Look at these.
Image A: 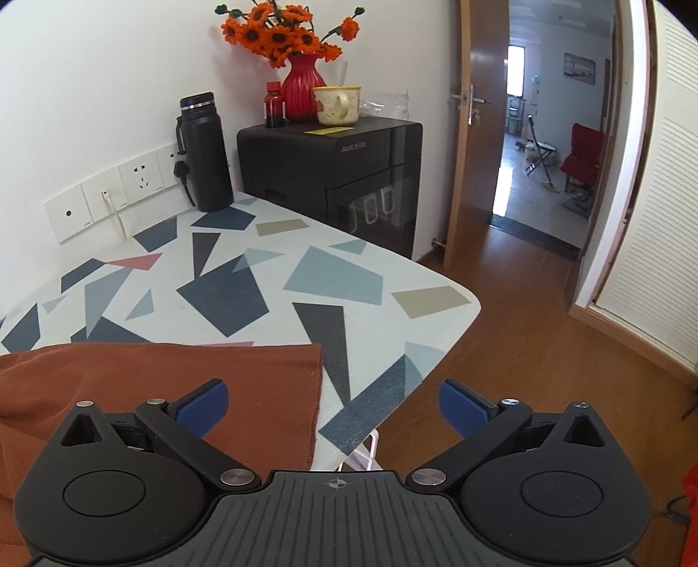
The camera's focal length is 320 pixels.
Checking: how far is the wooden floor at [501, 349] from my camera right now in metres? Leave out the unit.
1.28
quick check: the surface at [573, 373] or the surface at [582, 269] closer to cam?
surface at [573, 373]
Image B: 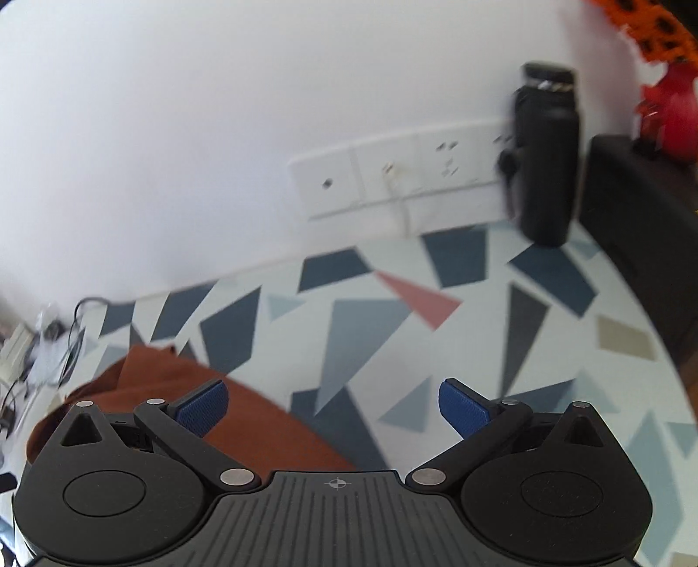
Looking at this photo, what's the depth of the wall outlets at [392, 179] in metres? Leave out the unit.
0.42
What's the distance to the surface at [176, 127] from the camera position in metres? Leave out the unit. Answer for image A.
0.56
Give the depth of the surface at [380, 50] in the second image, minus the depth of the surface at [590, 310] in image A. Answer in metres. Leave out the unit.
-1.01
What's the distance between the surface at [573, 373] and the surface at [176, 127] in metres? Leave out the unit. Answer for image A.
1.65
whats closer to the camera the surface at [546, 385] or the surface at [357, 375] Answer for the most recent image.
surface at [546, 385]
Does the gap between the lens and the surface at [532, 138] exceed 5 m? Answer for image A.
no
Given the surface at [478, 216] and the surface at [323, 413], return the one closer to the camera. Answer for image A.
surface at [323, 413]
